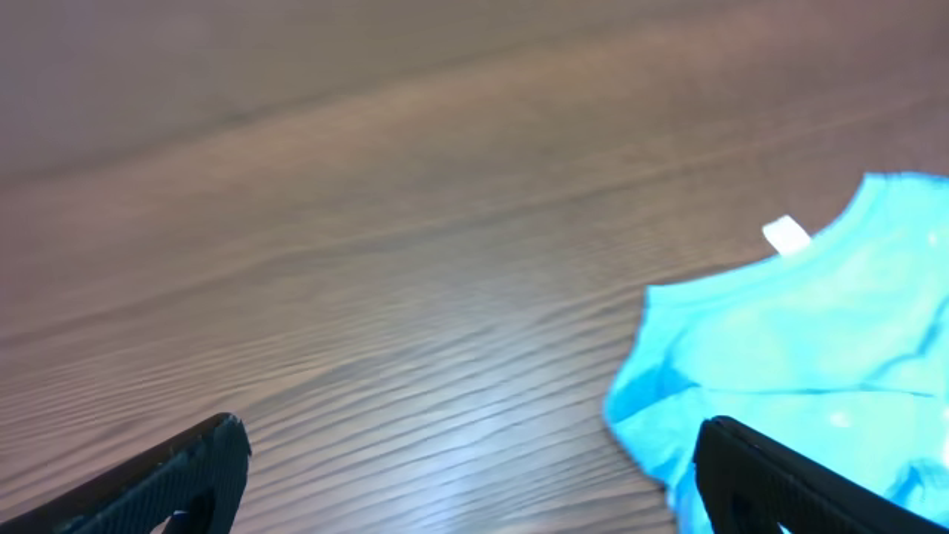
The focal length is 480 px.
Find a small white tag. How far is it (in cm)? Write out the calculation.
Location: (786, 235)
Edge pixels: (773, 223), (799, 249)
Size in the image = √((799 - 773)² + (249 - 223)²) = 37 px
Physical size ≈ 2.5 cm
Distance = focal length × physical size / size in the image = 480 × 2.5 / 37 = 32.4 cm
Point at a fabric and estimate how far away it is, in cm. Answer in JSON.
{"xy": [792, 343], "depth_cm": 31.5}
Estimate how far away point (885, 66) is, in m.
0.404
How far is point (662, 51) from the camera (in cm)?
43.8
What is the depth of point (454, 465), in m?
0.305
